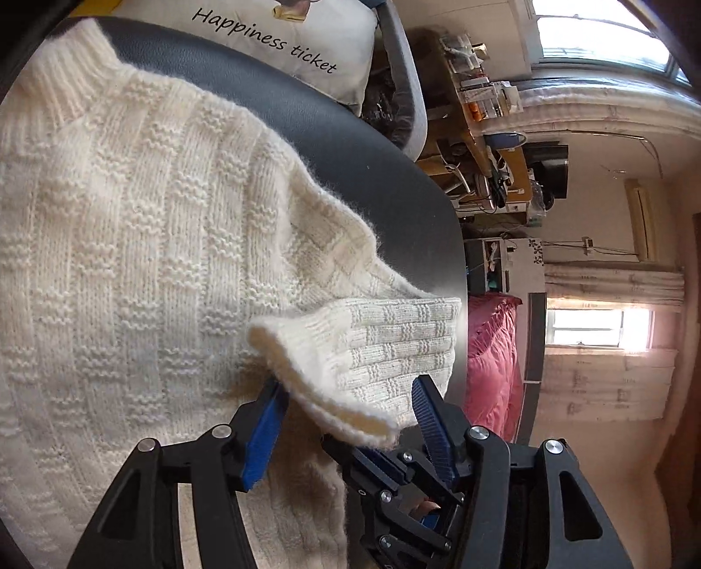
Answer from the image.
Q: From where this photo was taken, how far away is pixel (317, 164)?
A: approximately 7.2 in
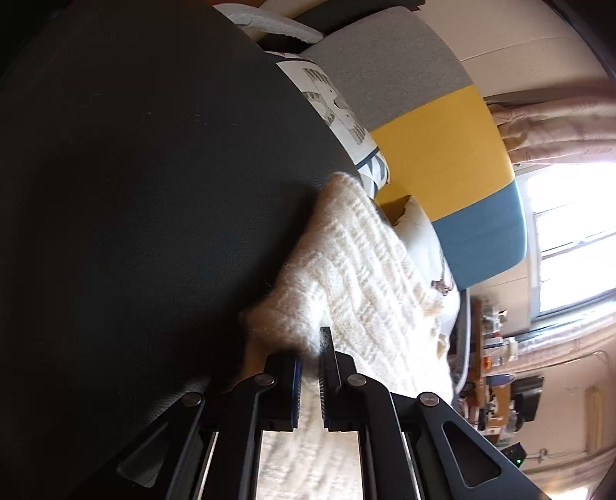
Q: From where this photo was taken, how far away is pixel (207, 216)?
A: approximately 4.8 in
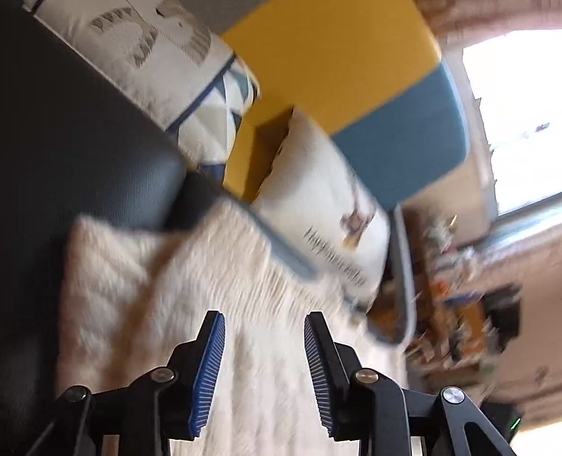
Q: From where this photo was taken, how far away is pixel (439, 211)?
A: approximately 53.9 in
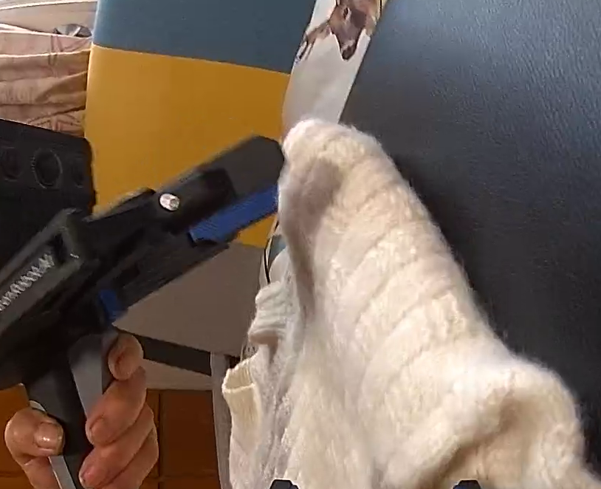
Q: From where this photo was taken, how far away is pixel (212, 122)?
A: approximately 33.4 in
